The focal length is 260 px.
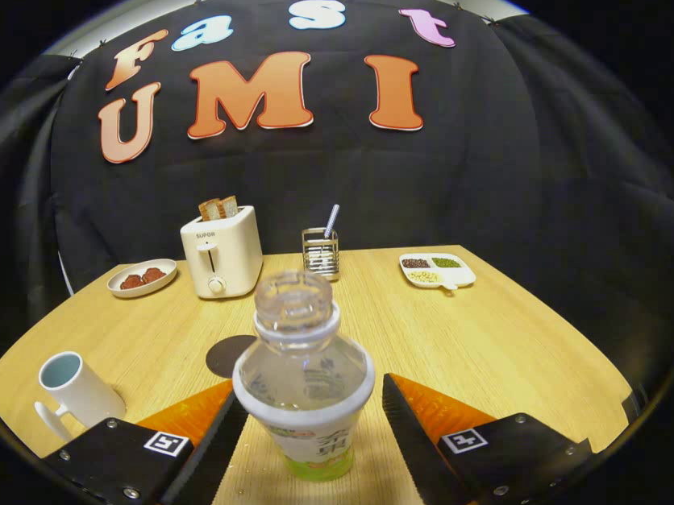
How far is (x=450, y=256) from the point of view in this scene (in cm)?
59.9

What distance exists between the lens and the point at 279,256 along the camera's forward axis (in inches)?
28.15

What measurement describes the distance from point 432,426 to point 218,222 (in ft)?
1.494

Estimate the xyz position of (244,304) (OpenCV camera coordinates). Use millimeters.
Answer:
(-167, 106, 451)

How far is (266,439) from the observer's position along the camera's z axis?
18.1 cm

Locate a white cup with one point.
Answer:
[77, 391]

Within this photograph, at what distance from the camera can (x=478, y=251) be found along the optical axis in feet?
2.484

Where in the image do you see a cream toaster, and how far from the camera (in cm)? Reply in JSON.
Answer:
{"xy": [221, 254], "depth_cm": 42.8}

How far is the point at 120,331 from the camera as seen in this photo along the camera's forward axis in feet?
1.077

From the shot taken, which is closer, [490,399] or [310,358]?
[310,358]

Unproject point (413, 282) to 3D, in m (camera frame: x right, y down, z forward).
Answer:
(0.148, 0.063, 0.490)

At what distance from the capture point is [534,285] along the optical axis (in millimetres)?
797

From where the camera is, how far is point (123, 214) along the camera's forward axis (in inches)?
27.42

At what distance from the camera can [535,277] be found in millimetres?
787

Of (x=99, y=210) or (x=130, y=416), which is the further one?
(x=99, y=210)

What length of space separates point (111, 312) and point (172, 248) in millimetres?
385

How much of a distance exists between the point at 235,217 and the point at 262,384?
1.374 ft

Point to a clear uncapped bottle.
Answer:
(304, 350)

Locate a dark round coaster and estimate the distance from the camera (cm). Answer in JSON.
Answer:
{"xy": [222, 357], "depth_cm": 29.7}

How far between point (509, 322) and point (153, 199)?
3.204ft

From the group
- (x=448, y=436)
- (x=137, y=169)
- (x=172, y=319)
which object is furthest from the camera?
(x=137, y=169)

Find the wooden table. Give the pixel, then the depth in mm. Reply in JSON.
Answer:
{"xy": [487, 334], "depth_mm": 328}

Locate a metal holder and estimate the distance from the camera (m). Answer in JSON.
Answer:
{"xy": [321, 254], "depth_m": 0.565}
